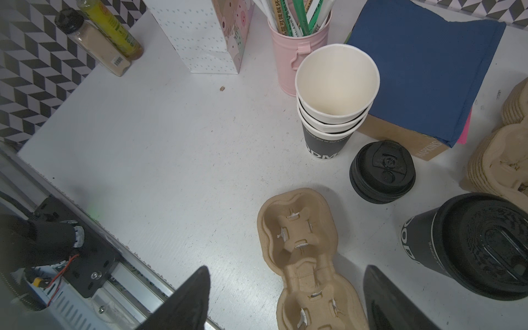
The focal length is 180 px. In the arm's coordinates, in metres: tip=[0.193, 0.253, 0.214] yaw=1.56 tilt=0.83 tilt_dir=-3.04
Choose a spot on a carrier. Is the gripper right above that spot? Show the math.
Carrier: at (297, 248)
Going straight down, the gripper lands at: (291, 257)
Gap right in the image ≈ 0.008 m
Gap up in the image ≈ 0.010 m
Image right, in the arm's axes = (cos(yaw), sin(yaw)) = (cos(1.56), sin(1.56)) = (0.011, 1.000)
Image up, in the arm's axes = (-sin(yaw), cos(yaw)) = (-1.000, 0.011)
Move = gap right · image right + gap up · image up = 0.008 · (0.011, 1.000) + 0.010 · (-1.000, 0.011) = (-0.010, 0.008) m
New position = tip + move = (0.193, 0.253) + (-0.010, 0.008) = (0.183, 0.261) m
Distance to move = √((-0.010)² + 0.008²) = 0.013 m
Lined up (within 0.02 m)? 0.013 < 0.02, so yes
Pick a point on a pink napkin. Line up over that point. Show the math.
Pink napkin: at (464, 131)
Going straight down, the gripper lands at: (291, 257)
Gap right in the image ≈ 0.253 m
Gap up in the image ≈ 0.162 m
Image right, in the arm's axes = (cos(yaw), sin(yaw)) = (cos(1.56), sin(1.56)) = (0.011, 1.000)
Image up, in the arm's axes = (-sin(yaw), cos(yaw)) = (-1.000, 0.011)
Move = gap right · image right + gap up · image up = 0.253 · (0.011, 1.000) + 0.162 · (-1.000, 0.011) = (-0.159, 0.255) m
New position = tip + move = (0.193, 0.253) + (-0.159, 0.255) = (0.034, 0.508) m
Distance to move = √((-0.159)² + 0.255²) = 0.301 m
Lined up before the move (within 0.02 m)? 0.301 ≥ 0.02, so no
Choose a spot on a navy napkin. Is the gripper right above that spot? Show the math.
Navy napkin: at (423, 65)
Going straight down, the gripper lands at: (291, 257)
Gap right in the image ≈ 0.209 m
Gap up in the image ≈ 0.260 m
Image right, in the arm's axes = (cos(yaw), sin(yaw)) = (cos(1.56), sin(1.56)) = (0.011, 1.000)
Image up, in the arm's axes = (-sin(yaw), cos(yaw)) = (-1.000, 0.011)
Move = gap right · image right + gap up · image up = 0.209 · (0.011, 1.000) + 0.260 · (-1.000, 0.011) = (-0.258, 0.212) m
New position = tip + move = (0.193, 0.253) + (-0.258, 0.212) = (-0.065, 0.465) m
Distance to move = √((-0.258)² + 0.212²) = 0.334 m
Lined up (within 0.02 m)? 0.334 ≥ 0.02, so no
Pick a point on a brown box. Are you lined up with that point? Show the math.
Brown box: at (400, 134)
Going straight down, the gripper lands at: (291, 257)
Gap right in the image ≈ 0.166 m
Gap up in the image ≈ 0.162 m
Image right, in the arm's axes = (cos(yaw), sin(yaw)) = (cos(1.56), sin(1.56)) = (0.011, 1.000)
Image up, in the arm's axes = (-sin(yaw), cos(yaw)) = (-1.000, 0.011)
Move = gap right · image right + gap up · image up = 0.166 · (0.011, 1.000) + 0.162 · (-1.000, 0.011) = (-0.160, 0.168) m
New position = tip + move = (0.193, 0.253) + (-0.160, 0.168) = (0.033, 0.421) m
Distance to move = √((-0.160)² + 0.168²) = 0.232 m
Lined up (within 0.02 m)? 0.232 ≥ 0.02, so no
